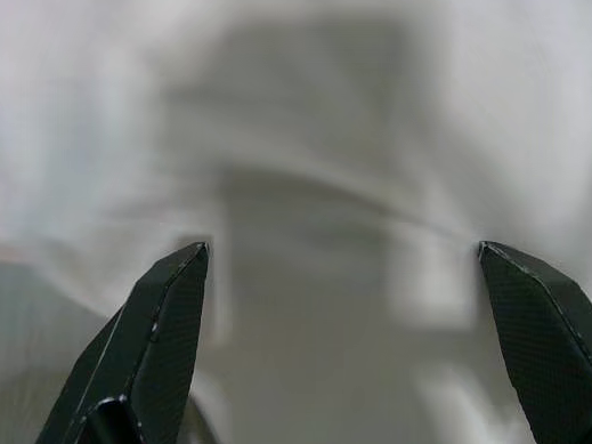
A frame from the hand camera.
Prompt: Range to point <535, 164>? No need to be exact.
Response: 10 cm

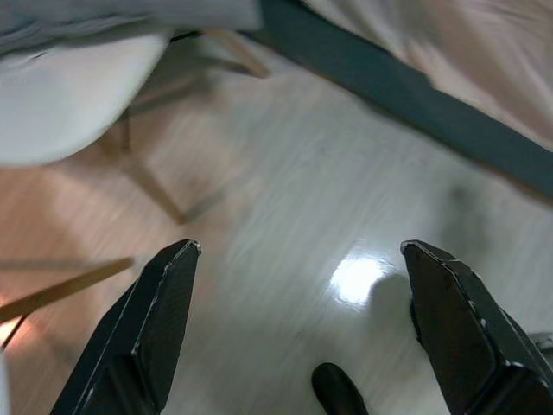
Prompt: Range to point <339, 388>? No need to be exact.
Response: 65 cm

